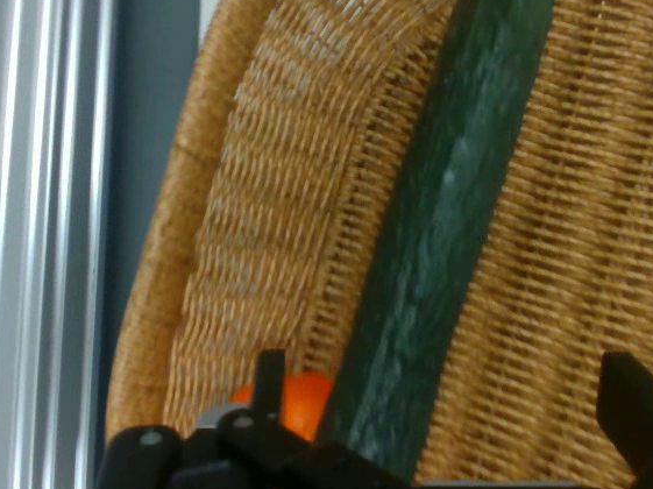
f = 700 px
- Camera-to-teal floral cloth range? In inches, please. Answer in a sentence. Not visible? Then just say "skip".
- skip
- How far into the scene is the point at <345, 212>, counting from the camera? In inches, please. Answer in a sentence.
- In camera coordinates, the point at <345, 212> has a depth of 12 inches.
- How far from the camera would you say the point at <566, 66> is? In inches, please. Answer in a sentence.
- The scene depth at the point at <566, 66> is 11 inches.
